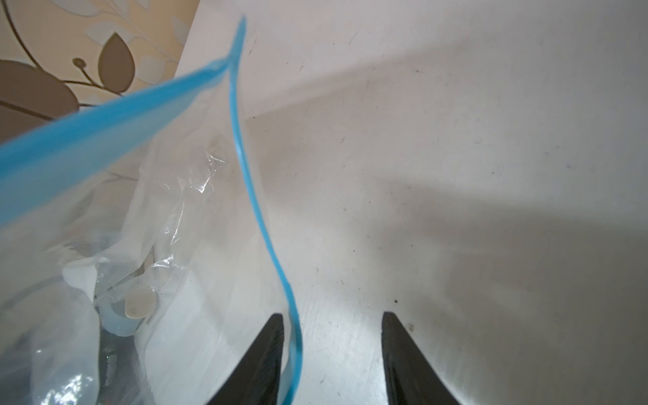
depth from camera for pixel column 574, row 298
0.10 m

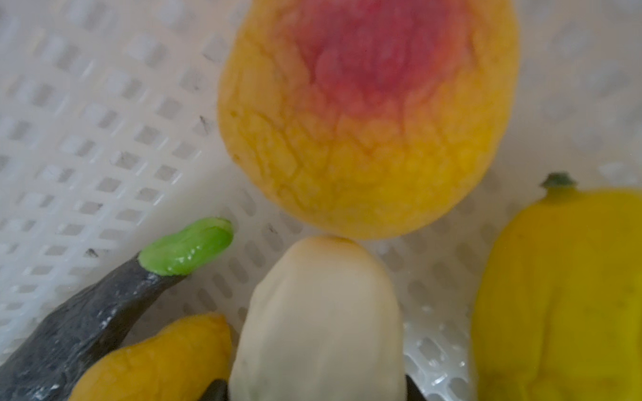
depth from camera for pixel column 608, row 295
0.06 m

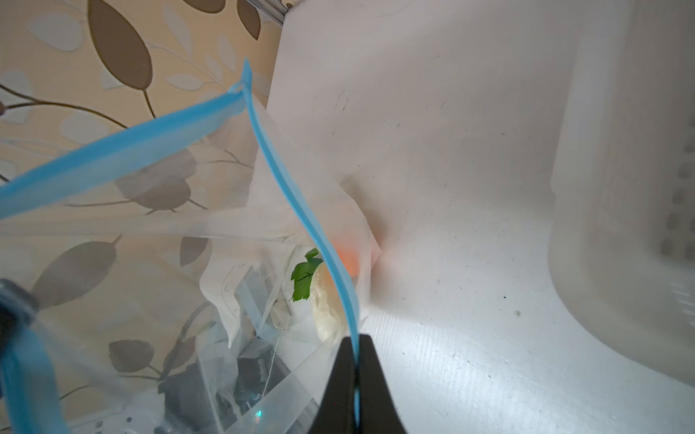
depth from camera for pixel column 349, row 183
0.38 m

